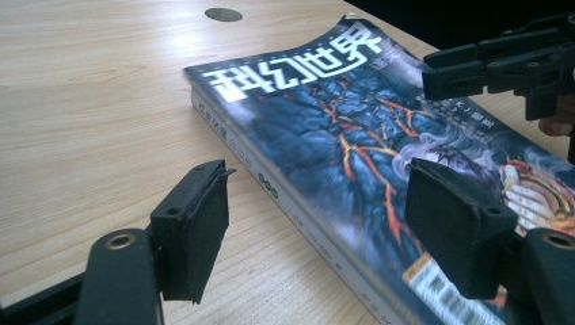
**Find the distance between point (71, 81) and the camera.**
Maybe 9.6 in.

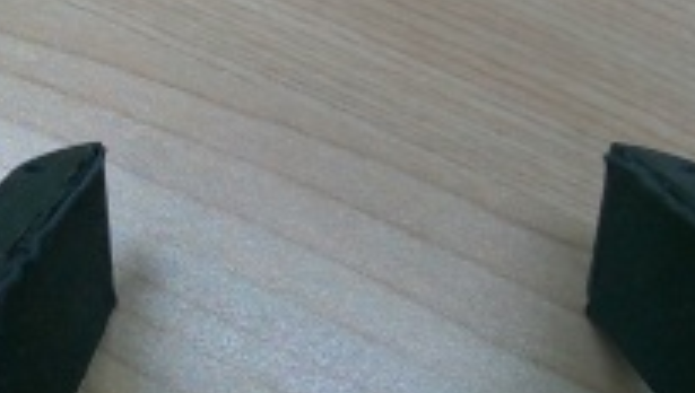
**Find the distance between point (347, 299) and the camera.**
Maybe 4.2 in.

